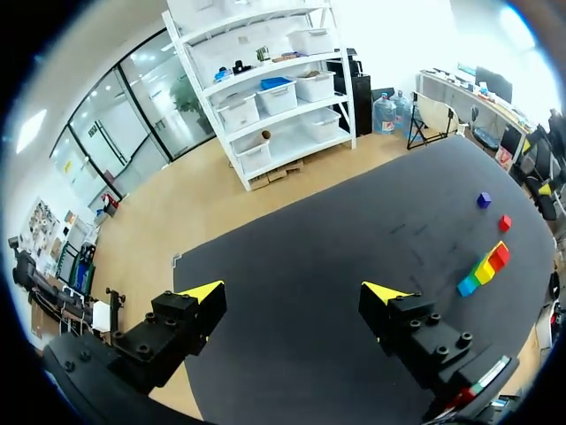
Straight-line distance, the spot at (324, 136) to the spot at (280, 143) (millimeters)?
418
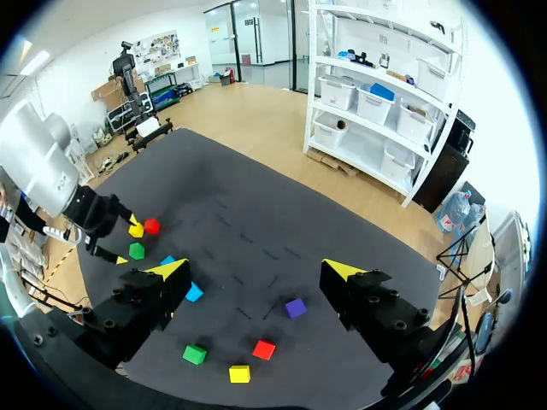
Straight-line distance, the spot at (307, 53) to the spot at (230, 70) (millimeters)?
1790
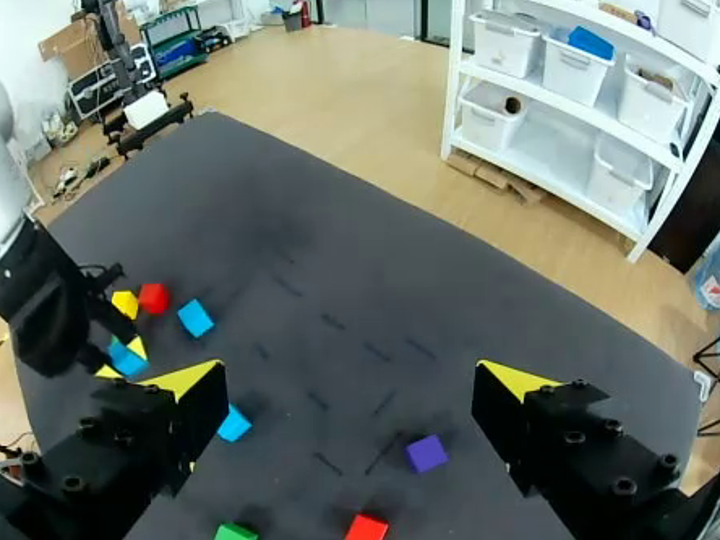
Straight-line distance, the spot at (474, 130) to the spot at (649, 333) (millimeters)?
1225
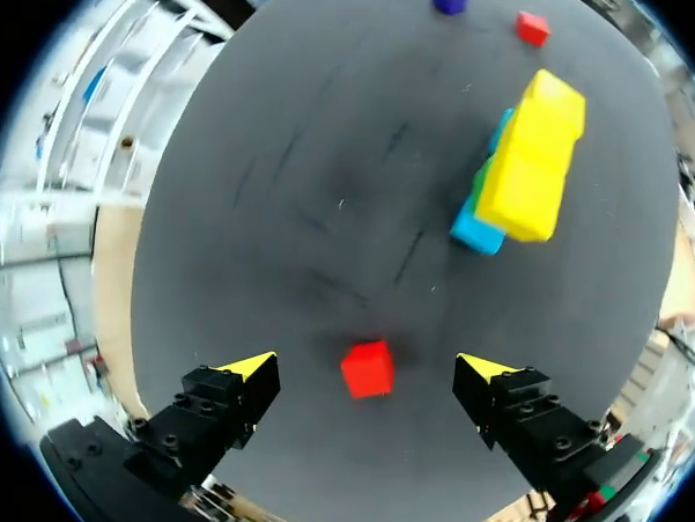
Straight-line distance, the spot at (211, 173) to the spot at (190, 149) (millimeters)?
62
